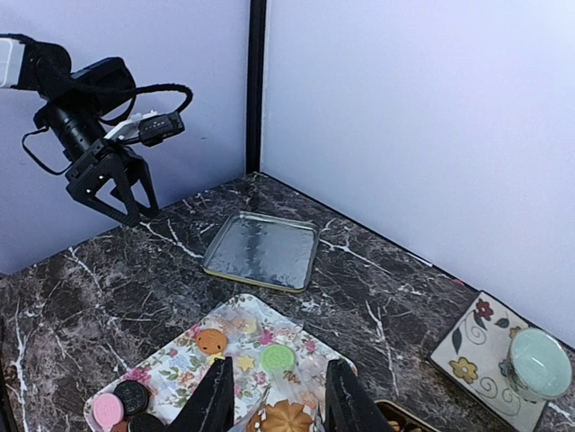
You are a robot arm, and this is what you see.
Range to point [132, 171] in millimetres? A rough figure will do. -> About 384 mm.
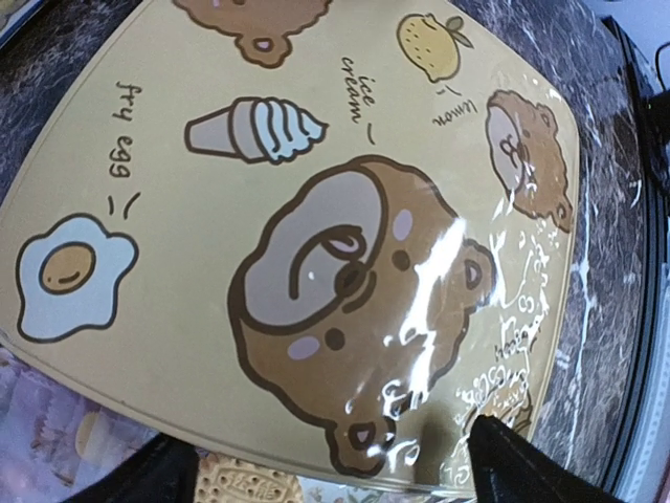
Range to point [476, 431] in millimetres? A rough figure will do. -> About 89 mm.
